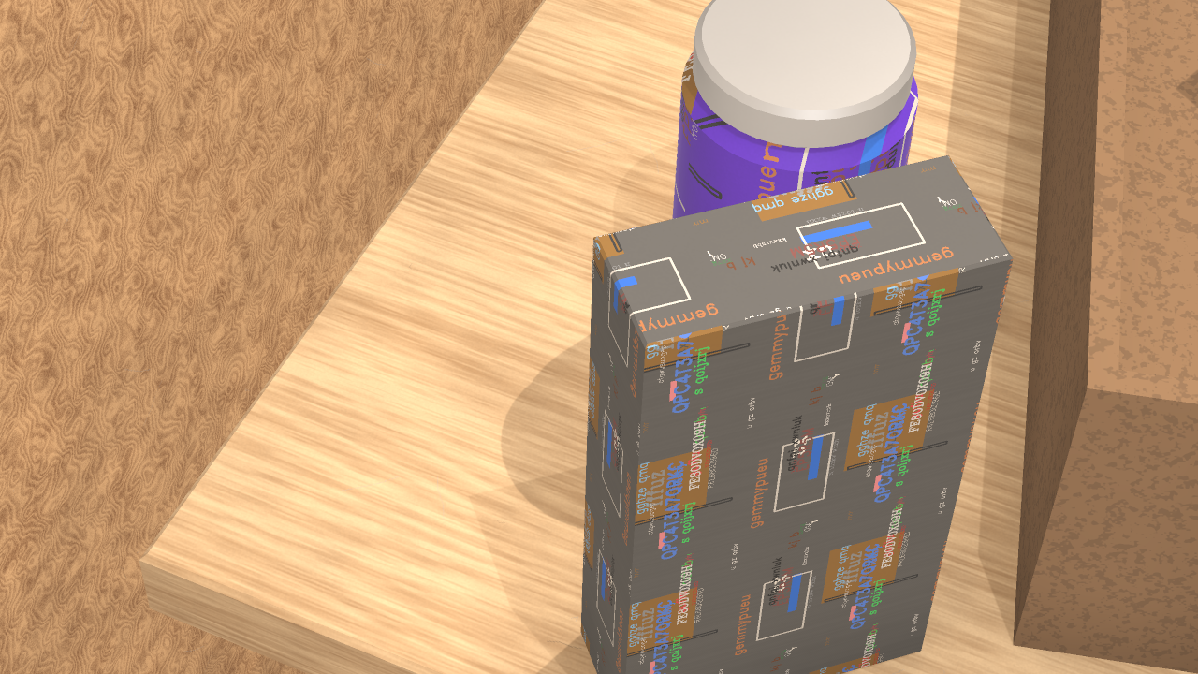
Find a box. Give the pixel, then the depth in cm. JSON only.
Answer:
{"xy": [783, 423], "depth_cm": 57.0}

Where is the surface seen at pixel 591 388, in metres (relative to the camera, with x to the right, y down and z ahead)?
(-0.002, 0.013, 0.592)

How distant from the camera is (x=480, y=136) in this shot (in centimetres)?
82.1

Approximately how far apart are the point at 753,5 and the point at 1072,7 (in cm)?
15.7

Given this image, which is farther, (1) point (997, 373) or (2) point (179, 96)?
(2) point (179, 96)

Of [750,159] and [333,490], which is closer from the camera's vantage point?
[750,159]

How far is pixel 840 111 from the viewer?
65.1cm

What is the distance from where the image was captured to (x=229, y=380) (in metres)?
1.088

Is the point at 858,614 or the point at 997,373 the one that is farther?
the point at 997,373

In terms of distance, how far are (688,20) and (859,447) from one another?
1.030ft

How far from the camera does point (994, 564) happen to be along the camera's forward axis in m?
0.703

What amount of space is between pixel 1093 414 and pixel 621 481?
0.126 meters

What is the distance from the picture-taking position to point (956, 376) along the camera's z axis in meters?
0.580

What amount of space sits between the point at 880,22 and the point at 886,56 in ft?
0.048

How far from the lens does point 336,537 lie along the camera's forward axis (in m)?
0.703

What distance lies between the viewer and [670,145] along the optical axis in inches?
32.28

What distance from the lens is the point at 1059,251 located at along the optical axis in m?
0.713

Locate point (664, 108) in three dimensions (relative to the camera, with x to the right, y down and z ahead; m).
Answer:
(0.024, -0.083, 0.832)
